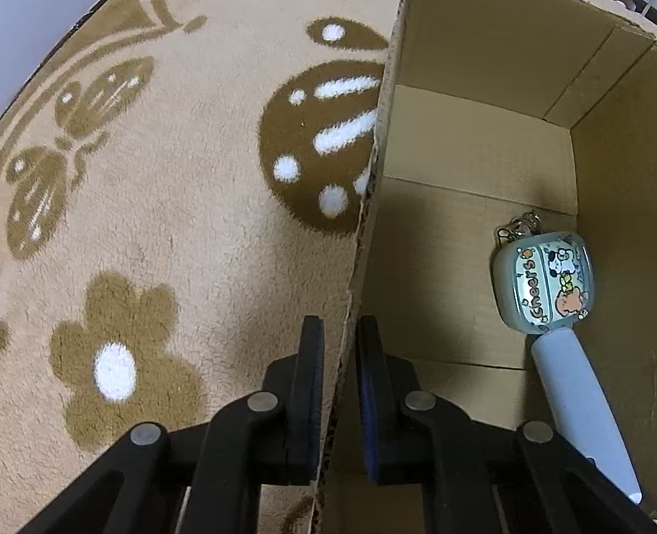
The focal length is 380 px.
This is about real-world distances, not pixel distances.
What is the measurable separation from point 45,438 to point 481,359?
0.285 m

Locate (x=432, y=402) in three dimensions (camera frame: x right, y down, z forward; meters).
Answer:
(0.022, 0.030, 0.078)

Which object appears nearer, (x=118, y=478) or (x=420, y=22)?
(x=118, y=478)

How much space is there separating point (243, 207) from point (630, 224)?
0.218m

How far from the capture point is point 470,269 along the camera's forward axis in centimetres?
20.2

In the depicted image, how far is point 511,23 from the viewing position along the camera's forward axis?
148 millimetres

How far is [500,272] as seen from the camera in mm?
187

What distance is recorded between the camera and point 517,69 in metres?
0.181

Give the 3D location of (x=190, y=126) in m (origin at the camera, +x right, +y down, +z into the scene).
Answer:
(-0.095, -0.094, 0.234)

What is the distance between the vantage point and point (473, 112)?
0.725 feet

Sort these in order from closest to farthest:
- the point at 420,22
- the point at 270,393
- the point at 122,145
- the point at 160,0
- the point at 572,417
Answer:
1. the point at 270,393
2. the point at 572,417
3. the point at 420,22
4. the point at 122,145
5. the point at 160,0

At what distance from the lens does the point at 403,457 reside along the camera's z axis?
0.224 feet

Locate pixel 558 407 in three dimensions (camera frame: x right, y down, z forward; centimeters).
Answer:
(10.6, 6.8, 14.5)

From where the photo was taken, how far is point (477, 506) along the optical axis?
0.051m

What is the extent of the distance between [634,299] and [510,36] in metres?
0.151

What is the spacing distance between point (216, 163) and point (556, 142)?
22.7 centimetres

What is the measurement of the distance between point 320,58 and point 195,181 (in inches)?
4.83

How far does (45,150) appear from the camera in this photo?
9.77 inches

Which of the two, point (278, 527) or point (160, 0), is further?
point (160, 0)

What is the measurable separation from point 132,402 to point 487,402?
7.94 inches

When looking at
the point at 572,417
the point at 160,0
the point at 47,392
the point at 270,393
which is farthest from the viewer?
the point at 160,0

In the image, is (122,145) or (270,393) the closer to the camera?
(270,393)

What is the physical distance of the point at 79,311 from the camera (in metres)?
0.209
